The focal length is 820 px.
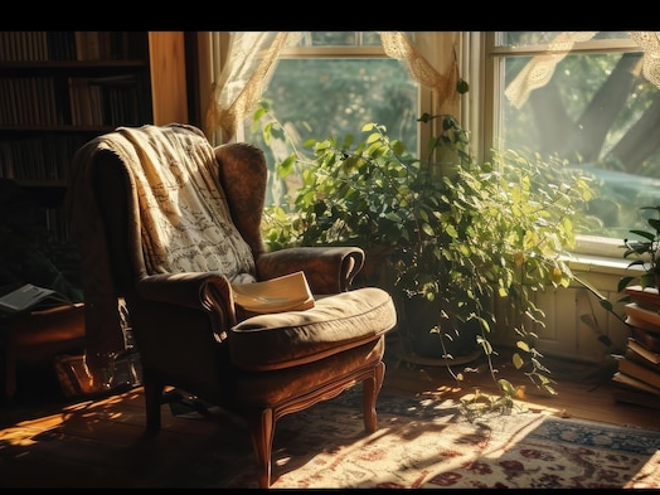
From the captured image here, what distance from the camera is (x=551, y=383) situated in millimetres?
3253

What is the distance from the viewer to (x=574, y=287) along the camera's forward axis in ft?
11.4

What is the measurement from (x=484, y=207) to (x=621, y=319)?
715mm

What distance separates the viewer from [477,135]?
11.9ft

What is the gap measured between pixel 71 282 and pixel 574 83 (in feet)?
7.56

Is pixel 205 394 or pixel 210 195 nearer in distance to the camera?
pixel 205 394

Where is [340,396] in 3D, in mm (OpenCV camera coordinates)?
(42, 575, 3191)

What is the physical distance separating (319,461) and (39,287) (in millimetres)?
1463

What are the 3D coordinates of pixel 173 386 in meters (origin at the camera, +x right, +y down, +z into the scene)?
(-0.52, 0.46, 2.75)

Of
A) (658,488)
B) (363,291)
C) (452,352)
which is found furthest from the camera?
(452,352)

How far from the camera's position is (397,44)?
3.48 m

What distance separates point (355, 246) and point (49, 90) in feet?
5.89

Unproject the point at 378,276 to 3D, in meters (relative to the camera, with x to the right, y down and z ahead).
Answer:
(0.20, 0.12, 3.44)

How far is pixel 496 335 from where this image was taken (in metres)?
3.69

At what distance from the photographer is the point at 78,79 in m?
3.99

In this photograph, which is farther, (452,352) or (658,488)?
(452,352)

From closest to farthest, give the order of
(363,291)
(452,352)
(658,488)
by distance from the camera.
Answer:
(658,488), (363,291), (452,352)

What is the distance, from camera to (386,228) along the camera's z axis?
3255 mm

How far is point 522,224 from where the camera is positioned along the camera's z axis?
10.8 ft

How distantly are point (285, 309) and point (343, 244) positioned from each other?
0.78 metres

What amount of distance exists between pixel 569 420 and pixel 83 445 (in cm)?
168

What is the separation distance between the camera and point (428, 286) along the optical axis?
3.24 m

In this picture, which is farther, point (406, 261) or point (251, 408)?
point (406, 261)
